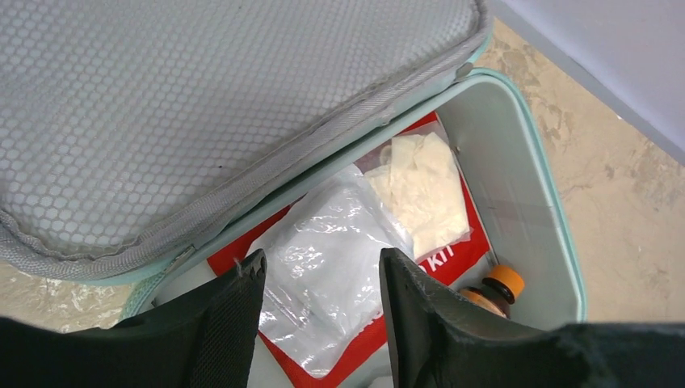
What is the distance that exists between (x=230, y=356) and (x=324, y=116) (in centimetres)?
9.5

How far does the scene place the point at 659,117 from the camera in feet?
1.496

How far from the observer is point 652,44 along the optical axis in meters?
0.338

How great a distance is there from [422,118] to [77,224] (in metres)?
0.211

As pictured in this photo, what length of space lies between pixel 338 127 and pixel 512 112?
13.5 cm

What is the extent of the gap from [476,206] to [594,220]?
217 millimetres

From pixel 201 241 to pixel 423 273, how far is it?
81 mm

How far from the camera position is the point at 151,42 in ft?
0.439

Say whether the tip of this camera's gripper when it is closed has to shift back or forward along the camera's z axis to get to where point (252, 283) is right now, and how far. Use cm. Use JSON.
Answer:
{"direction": "back", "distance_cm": 2.7}

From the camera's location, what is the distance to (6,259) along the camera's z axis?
105mm

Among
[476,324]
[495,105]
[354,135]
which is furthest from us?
[495,105]

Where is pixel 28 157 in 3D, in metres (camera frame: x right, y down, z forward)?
(-0.105, -0.013, 0.113)

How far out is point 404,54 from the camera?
16.1 centimetres

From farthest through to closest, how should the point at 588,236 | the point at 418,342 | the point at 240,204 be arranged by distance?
the point at 588,236 → the point at 240,204 → the point at 418,342

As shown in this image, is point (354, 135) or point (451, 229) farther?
point (451, 229)

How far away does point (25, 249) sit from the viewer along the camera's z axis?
4.20 inches

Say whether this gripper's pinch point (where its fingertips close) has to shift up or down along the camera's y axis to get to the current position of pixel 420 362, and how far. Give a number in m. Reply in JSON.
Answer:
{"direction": "down", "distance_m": 0.021}

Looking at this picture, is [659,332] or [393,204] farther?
[393,204]

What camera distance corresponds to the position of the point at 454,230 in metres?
0.253

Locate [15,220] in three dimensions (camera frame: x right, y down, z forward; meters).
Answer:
(-0.105, 0.007, 0.109)

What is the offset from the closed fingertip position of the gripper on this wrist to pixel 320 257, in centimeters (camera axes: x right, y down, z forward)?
(-0.8, 1.0, 5.6)

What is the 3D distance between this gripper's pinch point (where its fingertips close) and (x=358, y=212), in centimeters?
6.9

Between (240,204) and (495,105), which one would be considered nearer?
(240,204)

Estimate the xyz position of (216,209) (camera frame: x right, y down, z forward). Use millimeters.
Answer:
(-46, 4, 122)

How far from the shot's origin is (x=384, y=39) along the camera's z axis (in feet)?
0.537

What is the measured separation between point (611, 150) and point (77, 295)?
536 millimetres

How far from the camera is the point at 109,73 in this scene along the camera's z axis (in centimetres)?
12.7
